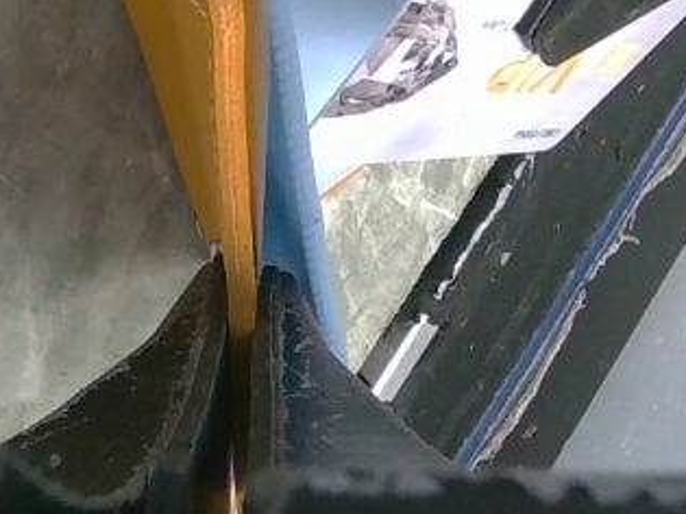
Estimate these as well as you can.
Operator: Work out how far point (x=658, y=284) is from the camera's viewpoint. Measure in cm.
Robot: Roughly 37.3 centimetres.
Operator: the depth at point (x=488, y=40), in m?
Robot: 0.146 metres.
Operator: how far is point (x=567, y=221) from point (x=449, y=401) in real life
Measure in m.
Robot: Just about 0.072 metres.
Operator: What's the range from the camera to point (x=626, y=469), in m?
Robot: 0.420 metres, roughly.
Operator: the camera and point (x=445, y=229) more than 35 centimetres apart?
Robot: No.
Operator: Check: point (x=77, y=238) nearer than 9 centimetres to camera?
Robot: No.
